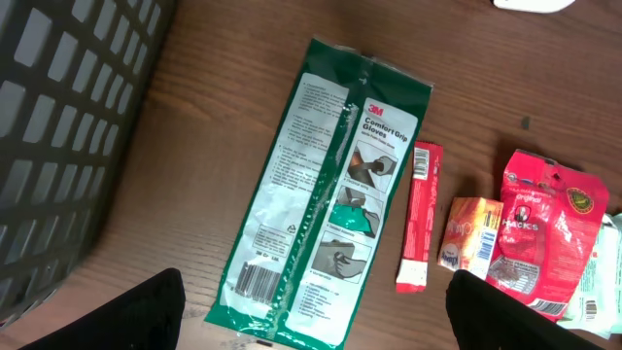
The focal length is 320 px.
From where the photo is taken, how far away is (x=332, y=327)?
306 millimetres

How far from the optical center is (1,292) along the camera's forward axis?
18.4cm

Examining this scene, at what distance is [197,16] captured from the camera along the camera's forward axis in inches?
12.67

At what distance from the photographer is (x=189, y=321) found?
0.306 meters

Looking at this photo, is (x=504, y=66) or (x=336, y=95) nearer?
(x=336, y=95)

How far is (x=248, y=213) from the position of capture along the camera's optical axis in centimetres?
30.8

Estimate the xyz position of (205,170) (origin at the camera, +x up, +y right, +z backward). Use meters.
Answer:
(0.005, -0.108, -0.314)

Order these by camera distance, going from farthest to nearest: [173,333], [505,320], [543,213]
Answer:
1. [543,213]
2. [173,333]
3. [505,320]

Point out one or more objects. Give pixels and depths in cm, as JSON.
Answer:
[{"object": "barcode", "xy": [259, 278], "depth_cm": 30.0}]

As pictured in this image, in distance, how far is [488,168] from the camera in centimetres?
34.3

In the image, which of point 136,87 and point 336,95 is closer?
point 136,87

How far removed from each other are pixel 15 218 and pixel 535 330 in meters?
0.237

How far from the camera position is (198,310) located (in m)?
0.308

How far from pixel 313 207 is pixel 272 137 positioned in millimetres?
82

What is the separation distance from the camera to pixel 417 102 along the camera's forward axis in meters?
0.336

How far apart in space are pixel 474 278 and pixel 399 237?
25.2 centimetres

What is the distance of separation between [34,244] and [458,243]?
13.05 inches

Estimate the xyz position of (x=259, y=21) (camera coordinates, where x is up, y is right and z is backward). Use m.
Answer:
(0.160, -0.056, -0.328)
